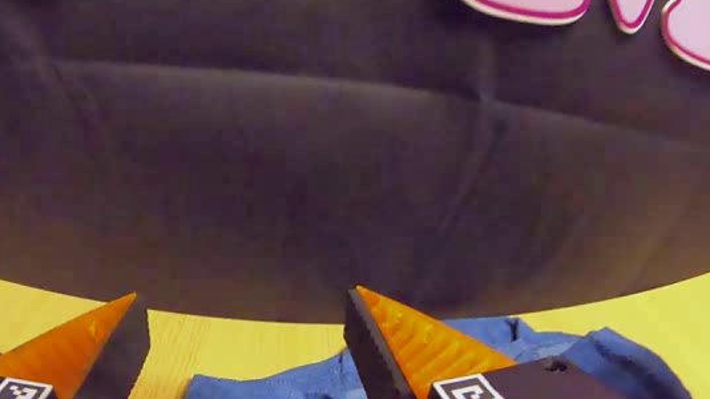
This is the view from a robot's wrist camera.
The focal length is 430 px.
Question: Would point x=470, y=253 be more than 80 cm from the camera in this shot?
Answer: Nope

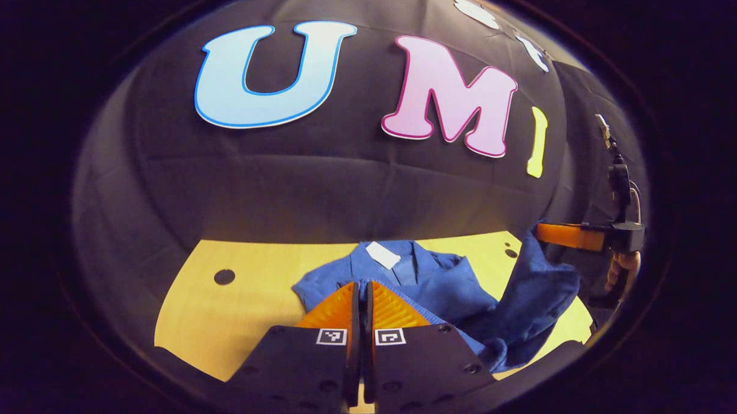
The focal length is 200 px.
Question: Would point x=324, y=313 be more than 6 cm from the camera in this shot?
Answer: Yep

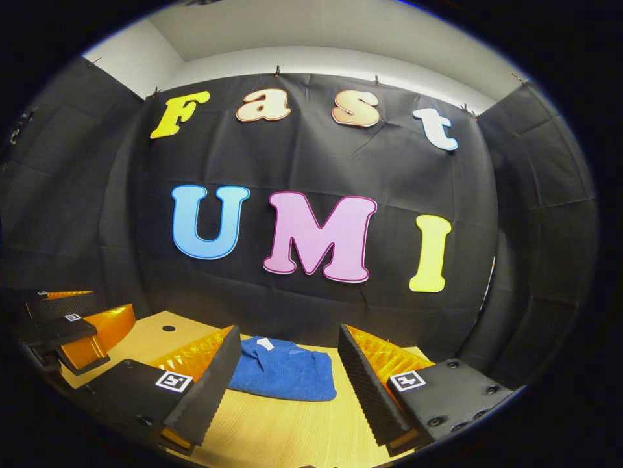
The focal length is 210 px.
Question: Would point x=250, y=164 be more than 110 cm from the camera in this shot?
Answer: Nope

